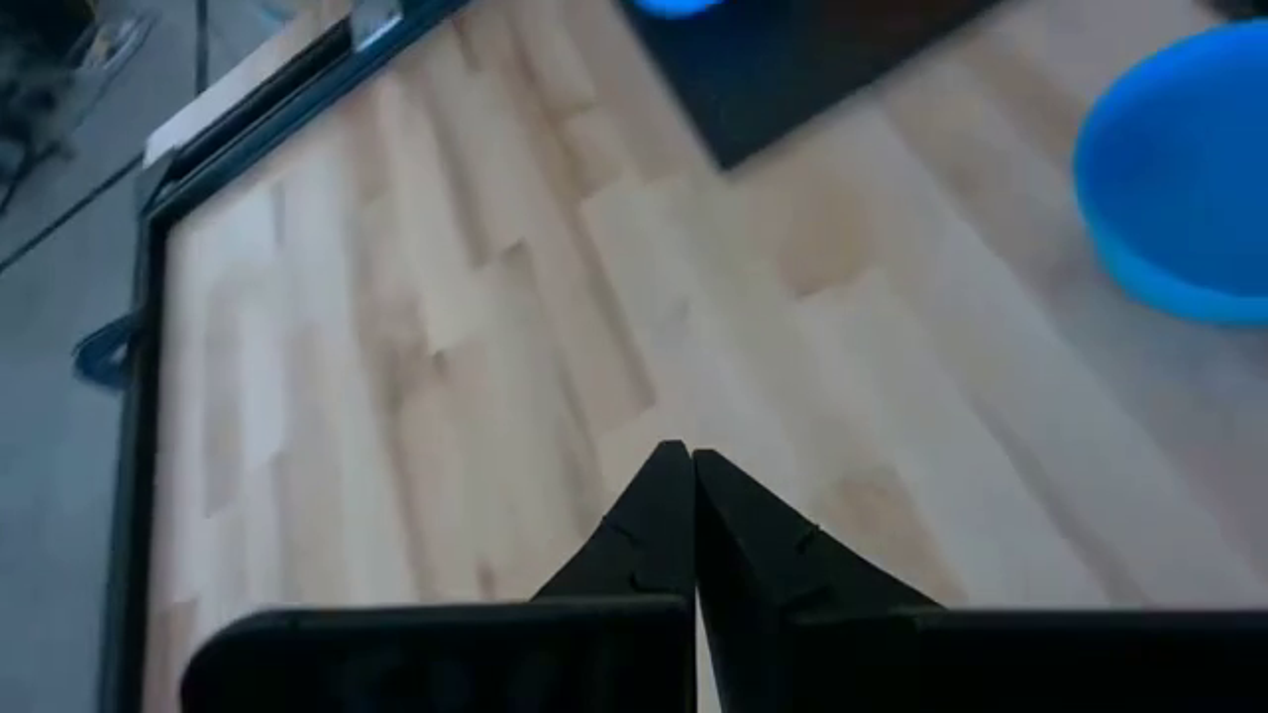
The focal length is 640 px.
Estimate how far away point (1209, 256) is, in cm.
26.1
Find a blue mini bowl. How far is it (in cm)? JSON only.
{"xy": [1173, 137], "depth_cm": 26.9}
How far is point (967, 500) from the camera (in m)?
0.269
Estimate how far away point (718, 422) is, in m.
0.327
